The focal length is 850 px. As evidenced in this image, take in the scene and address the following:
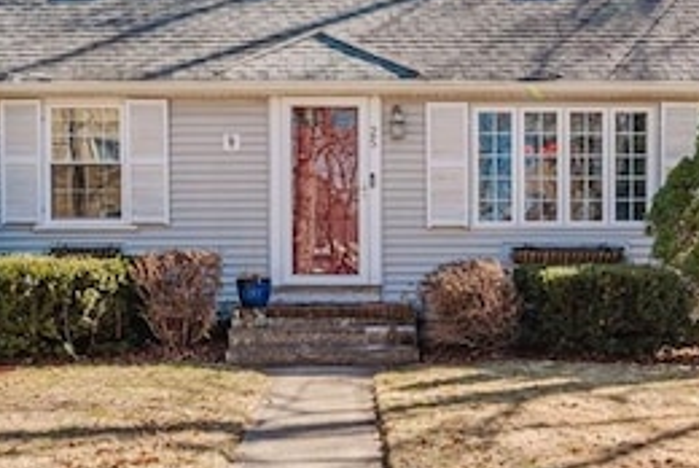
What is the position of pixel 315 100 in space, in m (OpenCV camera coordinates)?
(-0.40, -1.57, 10.10)

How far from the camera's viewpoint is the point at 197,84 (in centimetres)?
984

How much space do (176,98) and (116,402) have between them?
4.70 m

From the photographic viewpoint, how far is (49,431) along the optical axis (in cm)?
553

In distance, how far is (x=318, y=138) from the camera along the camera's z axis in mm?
10207

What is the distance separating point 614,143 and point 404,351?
12.5 ft

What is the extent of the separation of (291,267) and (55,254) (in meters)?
2.73

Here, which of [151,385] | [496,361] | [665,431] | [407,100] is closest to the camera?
[665,431]

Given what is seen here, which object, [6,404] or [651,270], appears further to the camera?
[651,270]

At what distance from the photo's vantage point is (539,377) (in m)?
7.55

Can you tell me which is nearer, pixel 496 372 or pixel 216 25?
pixel 496 372

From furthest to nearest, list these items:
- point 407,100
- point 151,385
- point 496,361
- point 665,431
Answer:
1. point 407,100
2. point 496,361
3. point 151,385
4. point 665,431

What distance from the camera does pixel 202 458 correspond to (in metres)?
4.99

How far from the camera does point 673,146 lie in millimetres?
10160

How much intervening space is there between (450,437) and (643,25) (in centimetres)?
731

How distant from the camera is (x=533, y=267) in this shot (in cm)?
941

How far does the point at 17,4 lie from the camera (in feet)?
36.6

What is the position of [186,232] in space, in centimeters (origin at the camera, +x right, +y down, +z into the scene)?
(-195, -1, 1014)

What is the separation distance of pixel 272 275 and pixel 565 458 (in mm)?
5557

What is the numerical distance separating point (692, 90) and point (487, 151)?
2.40 m

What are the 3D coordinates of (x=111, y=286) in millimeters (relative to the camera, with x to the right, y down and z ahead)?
(-2439, 541, 8659)

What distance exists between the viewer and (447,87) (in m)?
9.87

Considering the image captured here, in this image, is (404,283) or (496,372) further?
(404,283)
